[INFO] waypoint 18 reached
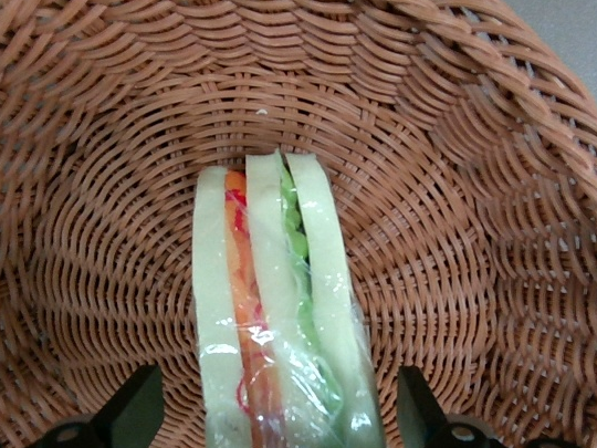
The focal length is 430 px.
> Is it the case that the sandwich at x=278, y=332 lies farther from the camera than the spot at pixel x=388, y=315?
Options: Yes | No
No
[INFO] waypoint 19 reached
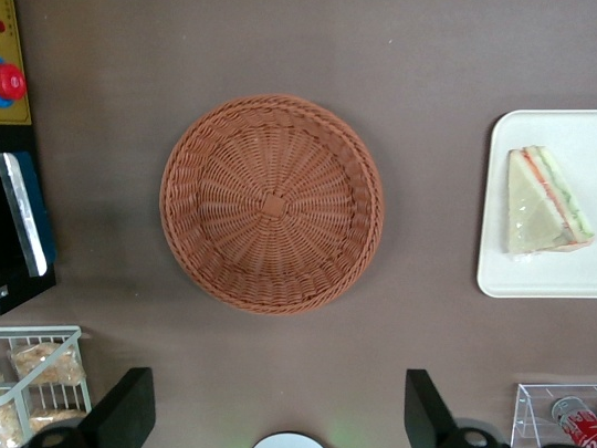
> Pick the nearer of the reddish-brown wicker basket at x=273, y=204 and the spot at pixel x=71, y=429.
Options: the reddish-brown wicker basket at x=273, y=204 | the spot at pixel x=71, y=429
the spot at pixel x=71, y=429
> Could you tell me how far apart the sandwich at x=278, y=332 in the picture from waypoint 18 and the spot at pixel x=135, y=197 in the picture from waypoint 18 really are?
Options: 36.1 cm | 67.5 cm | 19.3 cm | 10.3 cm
10.3 cm
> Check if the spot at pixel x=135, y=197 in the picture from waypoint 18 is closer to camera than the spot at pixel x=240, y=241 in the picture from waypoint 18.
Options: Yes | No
No
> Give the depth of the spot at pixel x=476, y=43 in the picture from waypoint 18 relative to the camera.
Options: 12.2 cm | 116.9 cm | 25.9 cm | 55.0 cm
12.2 cm
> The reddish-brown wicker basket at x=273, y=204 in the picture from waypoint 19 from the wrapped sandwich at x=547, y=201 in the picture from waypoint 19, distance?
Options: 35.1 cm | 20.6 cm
35.1 cm
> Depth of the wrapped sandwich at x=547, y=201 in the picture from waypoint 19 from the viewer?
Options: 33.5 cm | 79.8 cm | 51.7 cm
51.7 cm
